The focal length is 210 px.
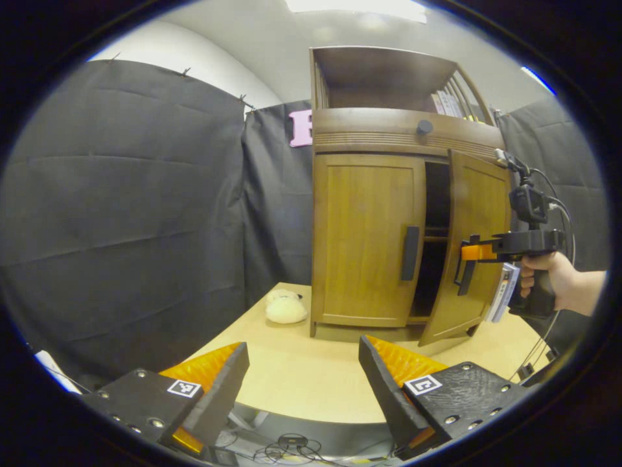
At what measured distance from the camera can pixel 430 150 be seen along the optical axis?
35.8 cm

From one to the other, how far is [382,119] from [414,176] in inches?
6.15

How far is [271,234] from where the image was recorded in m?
1.147

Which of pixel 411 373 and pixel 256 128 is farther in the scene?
pixel 256 128

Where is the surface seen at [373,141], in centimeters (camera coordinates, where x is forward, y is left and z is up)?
(38.1, -13.4, 21.6)

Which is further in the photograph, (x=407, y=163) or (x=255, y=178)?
(x=255, y=178)

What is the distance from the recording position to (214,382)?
0.068m

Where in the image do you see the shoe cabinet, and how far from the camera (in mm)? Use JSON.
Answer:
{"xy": [400, 220], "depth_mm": 400}

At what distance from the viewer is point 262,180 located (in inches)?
44.08

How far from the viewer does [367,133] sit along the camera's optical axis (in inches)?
15.04

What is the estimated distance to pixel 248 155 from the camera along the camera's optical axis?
43.89 inches

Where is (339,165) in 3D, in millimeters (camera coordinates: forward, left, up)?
(403, -60, 157)

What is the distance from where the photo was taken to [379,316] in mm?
444

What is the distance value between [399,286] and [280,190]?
883 millimetres

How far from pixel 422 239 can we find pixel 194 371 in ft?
1.456

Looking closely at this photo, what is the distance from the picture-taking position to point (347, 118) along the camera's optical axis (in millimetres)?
385

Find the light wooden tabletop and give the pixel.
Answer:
(302,383)

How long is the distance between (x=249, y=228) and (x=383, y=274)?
0.899m

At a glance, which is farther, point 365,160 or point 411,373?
point 365,160
